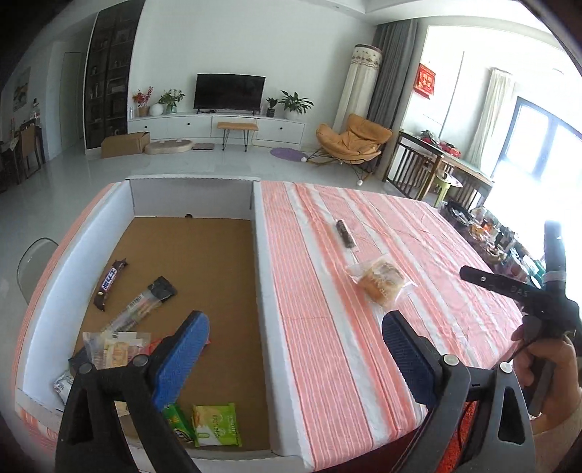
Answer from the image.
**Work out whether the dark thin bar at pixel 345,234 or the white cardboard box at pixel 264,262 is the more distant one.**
the dark thin bar

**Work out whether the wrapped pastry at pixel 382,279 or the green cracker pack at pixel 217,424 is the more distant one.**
the wrapped pastry

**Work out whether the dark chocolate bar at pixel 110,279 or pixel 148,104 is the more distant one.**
pixel 148,104

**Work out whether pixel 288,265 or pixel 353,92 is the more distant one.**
pixel 353,92

